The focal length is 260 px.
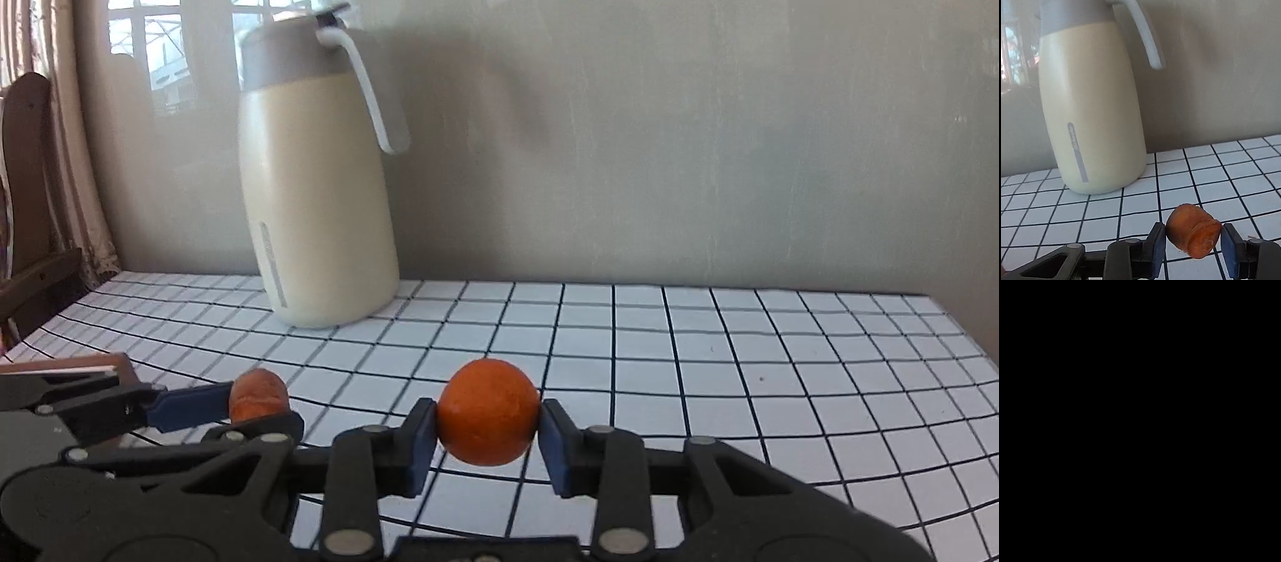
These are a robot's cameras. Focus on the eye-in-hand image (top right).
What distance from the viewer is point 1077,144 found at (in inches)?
12.76

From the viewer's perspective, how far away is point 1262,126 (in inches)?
18.17

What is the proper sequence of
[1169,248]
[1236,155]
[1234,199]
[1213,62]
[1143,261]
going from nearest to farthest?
[1143,261]
[1169,248]
[1234,199]
[1236,155]
[1213,62]

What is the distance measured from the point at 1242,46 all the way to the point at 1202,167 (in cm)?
22.6

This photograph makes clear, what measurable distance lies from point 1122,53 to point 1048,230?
23.8 cm

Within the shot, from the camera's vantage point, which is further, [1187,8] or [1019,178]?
[1019,178]

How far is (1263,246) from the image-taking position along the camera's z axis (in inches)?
3.40

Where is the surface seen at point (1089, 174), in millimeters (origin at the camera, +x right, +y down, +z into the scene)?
(-67, 43, 337)

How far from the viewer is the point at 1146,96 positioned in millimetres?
453

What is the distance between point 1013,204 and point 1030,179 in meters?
0.073

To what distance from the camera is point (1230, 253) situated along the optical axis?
0.101 metres

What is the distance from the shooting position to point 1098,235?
0.278 metres

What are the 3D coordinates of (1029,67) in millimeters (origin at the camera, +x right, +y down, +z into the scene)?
(-208, -133, 442)

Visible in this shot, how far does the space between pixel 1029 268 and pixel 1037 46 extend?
0.435 meters

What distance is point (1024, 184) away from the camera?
0.424 m

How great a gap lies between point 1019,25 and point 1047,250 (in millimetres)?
380

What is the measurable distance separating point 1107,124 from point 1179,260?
0.182m

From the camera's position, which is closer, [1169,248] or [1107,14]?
[1169,248]

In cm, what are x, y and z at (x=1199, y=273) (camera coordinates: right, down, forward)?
(4.7, 11.5, 20.2)

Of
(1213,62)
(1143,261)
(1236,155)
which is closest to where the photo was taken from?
(1143,261)

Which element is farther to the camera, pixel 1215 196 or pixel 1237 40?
pixel 1237 40

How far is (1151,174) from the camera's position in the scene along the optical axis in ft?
1.246

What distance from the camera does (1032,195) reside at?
15.16 inches
